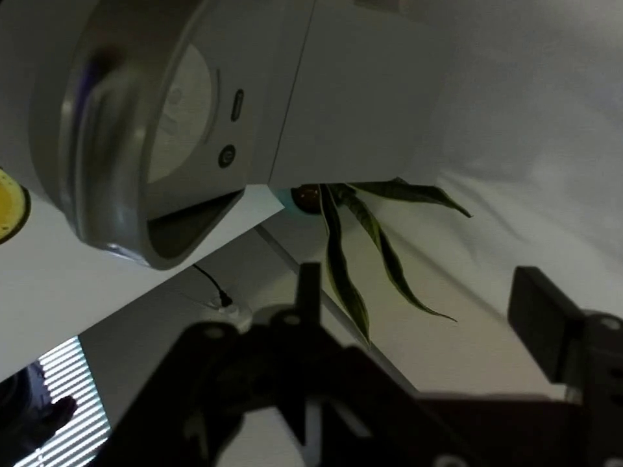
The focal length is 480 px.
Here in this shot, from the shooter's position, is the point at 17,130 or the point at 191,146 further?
the point at 191,146

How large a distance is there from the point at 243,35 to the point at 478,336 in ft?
3.01

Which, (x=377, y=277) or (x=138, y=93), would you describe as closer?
(x=138, y=93)

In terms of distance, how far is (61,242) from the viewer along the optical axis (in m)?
0.58

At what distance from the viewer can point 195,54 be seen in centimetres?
21.3

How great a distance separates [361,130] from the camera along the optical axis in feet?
1.01

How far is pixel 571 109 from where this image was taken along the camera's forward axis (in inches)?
24.11

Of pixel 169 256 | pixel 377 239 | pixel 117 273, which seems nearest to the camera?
pixel 169 256

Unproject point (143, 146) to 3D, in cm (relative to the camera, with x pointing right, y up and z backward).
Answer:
(-5.5, 2.8, -15.8)

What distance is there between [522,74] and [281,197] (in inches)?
14.70

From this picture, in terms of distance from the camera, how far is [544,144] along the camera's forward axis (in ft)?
2.21

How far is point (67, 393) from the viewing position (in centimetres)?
111.6

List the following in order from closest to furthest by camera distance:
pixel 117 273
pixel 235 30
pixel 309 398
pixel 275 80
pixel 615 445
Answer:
pixel 615 445
pixel 309 398
pixel 235 30
pixel 275 80
pixel 117 273

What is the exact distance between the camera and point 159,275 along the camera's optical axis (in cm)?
69.3

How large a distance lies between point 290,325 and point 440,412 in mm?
45

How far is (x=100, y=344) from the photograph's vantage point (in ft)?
3.78

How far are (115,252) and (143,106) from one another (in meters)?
0.06

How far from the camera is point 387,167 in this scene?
13.53 inches

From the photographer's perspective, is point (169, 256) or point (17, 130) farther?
point (169, 256)

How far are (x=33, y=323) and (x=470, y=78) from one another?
699mm

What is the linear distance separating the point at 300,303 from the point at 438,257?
97.6 cm

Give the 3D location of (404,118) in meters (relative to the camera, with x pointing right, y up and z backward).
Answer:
(0.064, 0.079, -0.325)

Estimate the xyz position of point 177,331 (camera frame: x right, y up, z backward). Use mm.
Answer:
(-316, -232, -1144)
